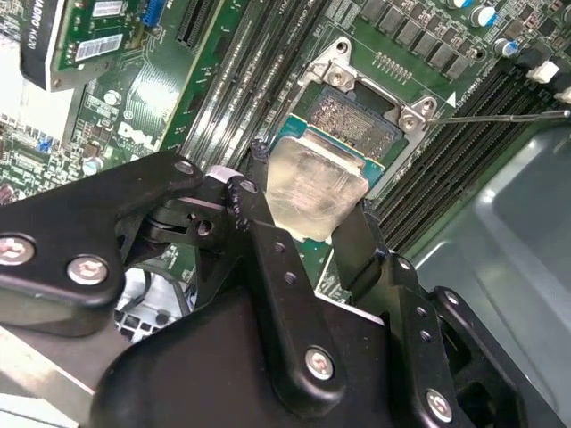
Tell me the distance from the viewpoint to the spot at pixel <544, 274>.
16.0 cm
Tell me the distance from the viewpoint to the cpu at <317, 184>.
14.4 cm
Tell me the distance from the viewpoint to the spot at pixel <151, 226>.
9.6 cm
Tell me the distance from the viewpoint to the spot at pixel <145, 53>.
17.8 cm
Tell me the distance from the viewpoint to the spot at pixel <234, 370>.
6.1 cm
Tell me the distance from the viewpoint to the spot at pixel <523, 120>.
18.8 cm
